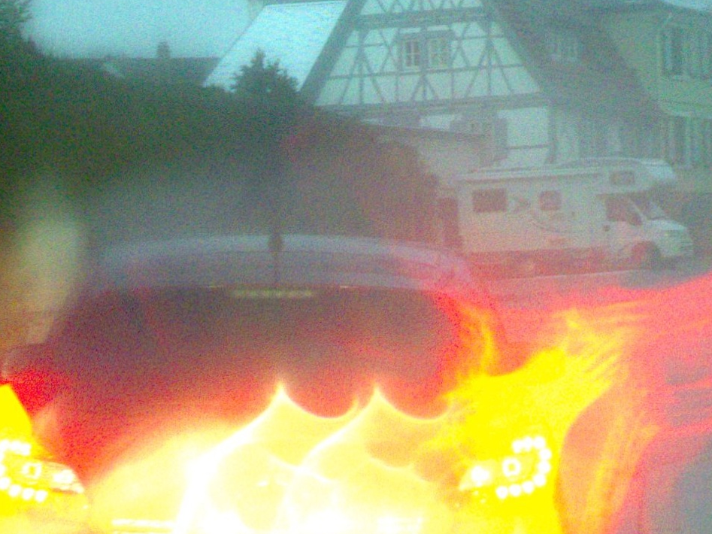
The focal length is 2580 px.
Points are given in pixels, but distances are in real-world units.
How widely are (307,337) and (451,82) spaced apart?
6789 cm

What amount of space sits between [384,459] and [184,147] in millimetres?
26745

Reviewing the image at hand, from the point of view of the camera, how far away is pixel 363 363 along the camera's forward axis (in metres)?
6.33

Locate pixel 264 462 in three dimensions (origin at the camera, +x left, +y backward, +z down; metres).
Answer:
(0.22, -6.29, 0.47)

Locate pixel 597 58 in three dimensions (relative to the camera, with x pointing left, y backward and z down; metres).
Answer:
(-7.11, -75.71, -6.11)

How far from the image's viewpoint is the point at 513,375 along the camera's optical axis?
6451 mm

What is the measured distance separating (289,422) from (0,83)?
69.3 ft

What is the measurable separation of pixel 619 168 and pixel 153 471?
60.1 m

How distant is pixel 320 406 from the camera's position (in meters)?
6.34

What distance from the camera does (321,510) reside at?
6252 mm

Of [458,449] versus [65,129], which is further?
[65,129]

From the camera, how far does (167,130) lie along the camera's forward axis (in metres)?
32.3

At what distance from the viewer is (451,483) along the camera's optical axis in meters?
6.32

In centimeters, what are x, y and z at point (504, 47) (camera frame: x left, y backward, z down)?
(-424, -7319, -620)

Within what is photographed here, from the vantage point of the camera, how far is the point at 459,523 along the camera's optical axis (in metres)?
6.31

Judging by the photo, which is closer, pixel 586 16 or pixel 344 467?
pixel 344 467

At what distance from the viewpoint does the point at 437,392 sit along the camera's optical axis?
20.7ft

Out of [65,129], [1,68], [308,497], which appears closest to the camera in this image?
[308,497]

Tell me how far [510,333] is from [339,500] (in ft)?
1.93

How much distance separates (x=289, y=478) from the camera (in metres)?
6.27

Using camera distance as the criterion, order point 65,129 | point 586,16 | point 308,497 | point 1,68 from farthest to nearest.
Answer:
point 586,16 → point 65,129 → point 1,68 → point 308,497

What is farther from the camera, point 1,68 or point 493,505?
point 1,68

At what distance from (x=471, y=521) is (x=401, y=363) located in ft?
1.39
